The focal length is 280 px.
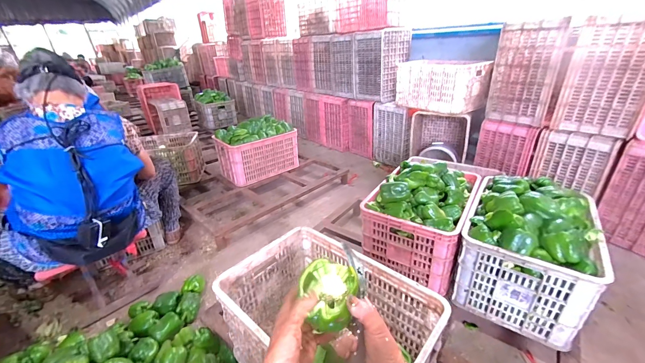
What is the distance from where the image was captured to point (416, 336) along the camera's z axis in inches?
29.53

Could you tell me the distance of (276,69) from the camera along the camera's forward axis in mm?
2611

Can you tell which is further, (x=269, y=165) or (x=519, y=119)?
(x=269, y=165)

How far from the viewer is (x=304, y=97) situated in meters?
2.469

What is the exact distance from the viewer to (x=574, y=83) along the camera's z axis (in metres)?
1.025

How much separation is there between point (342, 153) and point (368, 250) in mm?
1298

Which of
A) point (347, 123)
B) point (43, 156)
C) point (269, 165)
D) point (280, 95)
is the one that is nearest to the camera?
point (43, 156)

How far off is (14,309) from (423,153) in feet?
7.529

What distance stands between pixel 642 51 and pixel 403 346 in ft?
3.747

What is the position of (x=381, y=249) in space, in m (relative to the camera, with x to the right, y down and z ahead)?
(0.221, 0.252, 1.041)

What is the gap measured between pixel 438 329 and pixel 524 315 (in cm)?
40.5

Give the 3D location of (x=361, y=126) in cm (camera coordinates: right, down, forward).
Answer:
(28.4, -40.4, 206.5)

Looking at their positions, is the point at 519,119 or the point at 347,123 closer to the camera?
the point at 519,119

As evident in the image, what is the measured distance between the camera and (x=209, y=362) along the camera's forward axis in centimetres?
76.6

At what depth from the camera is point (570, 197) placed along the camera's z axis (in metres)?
0.820

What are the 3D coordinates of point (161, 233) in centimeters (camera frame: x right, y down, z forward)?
(-85.8, 27.8, 148.7)

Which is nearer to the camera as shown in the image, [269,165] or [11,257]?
[11,257]

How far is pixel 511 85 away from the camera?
121.4 centimetres

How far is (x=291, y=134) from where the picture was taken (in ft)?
5.980

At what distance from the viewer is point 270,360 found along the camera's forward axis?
32.8cm

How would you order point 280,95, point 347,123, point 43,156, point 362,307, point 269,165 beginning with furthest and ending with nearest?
point 280,95
point 347,123
point 269,165
point 43,156
point 362,307

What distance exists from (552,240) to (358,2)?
5.621 feet

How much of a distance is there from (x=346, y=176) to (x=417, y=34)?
0.961m
